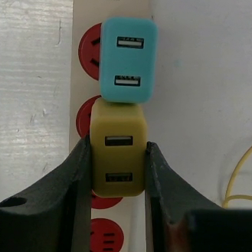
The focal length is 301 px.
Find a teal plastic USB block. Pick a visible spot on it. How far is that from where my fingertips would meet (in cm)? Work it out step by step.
Where the fingertips would meet: at (123, 148), depth ≈ 14.9 cm
Teal plastic USB block: at (128, 58), depth ≈ 13.8 cm
Forward = object depth - fingertip depth = 13.8 - 14.9 = -1.1 cm
Right of the fingertips ≈ 0.3 cm
Down from the fingertips ≈ -4.2 cm
Straight-line distance = sqrt(forward^2 + right^2 + down^2) = sqrt((-1.1)^2 + 0.3^2 + (-4.2)^2) = 4.4 cm
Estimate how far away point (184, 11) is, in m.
0.214
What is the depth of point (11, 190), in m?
0.228
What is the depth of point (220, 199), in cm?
25.9
